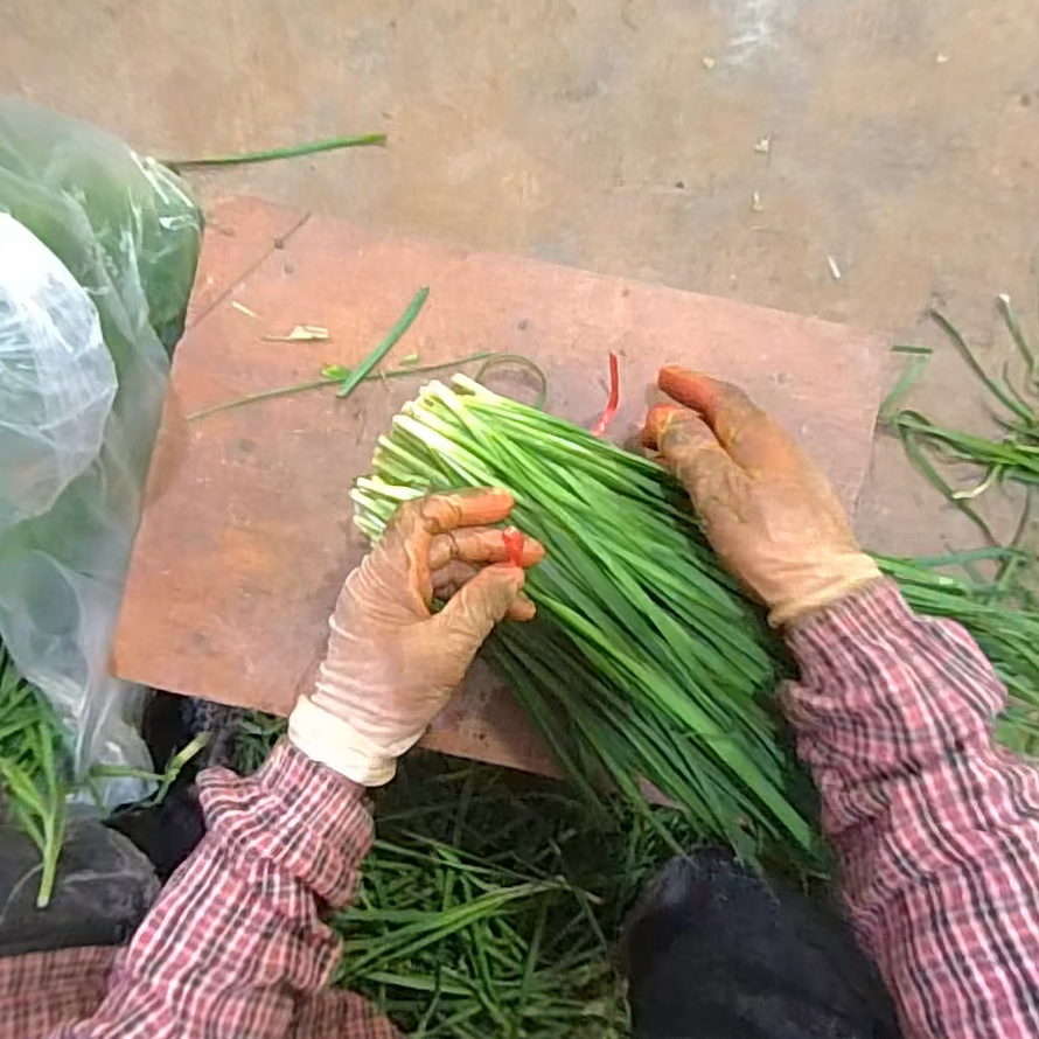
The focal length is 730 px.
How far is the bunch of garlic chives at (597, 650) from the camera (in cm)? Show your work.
Edge pixels: (417, 392), (816, 851)
Actual span ≈ 34.9 cm
Span in pixels = √((816 − 417)² + (851 − 392)²) = 608 px
Distance from the camera = focal length × actual span ÷ span in pixels = 730 × 34.9 ÷ 608 = 41.9 cm
